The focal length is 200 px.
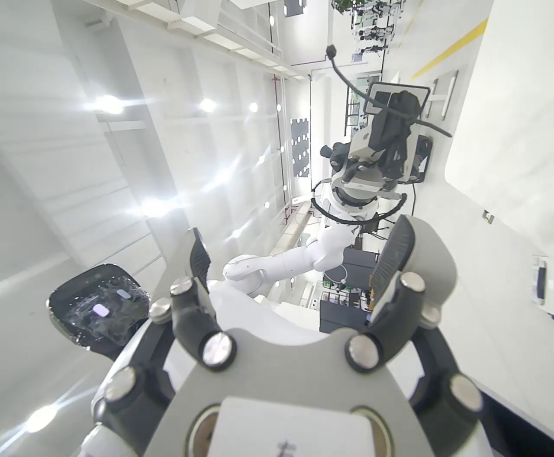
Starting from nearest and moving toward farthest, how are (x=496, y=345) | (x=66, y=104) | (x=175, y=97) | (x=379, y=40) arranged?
(x=496, y=345) → (x=66, y=104) → (x=175, y=97) → (x=379, y=40)

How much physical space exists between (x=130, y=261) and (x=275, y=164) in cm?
543.8

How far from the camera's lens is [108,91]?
9.977ft

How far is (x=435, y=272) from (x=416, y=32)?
5.390 meters

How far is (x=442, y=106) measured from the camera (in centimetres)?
224.3

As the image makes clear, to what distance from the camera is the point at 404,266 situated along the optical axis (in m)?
0.089

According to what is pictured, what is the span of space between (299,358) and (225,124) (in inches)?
235.24

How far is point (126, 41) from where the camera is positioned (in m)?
2.974

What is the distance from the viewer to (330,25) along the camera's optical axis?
6034 millimetres

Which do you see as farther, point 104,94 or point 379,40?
point 379,40

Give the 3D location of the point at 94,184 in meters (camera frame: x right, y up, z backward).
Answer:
(-2.839, 0.421, -2.754)

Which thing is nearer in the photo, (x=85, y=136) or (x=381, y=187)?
(x=381, y=187)

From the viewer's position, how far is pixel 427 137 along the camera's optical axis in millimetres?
2458

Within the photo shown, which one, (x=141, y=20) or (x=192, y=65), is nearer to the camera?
(x=141, y=20)

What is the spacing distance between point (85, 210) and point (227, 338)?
3.893m

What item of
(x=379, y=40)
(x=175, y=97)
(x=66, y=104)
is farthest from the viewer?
(x=379, y=40)

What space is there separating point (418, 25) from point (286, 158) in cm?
523.4

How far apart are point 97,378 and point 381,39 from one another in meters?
10.023

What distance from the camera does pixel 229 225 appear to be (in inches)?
225.18

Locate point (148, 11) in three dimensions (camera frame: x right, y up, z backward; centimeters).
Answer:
(-227.6, 315.8, -300.6)

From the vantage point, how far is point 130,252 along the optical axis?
3.375 meters

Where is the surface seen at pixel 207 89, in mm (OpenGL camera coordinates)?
(-2072, 2996, -4655)

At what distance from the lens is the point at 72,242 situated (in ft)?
8.568
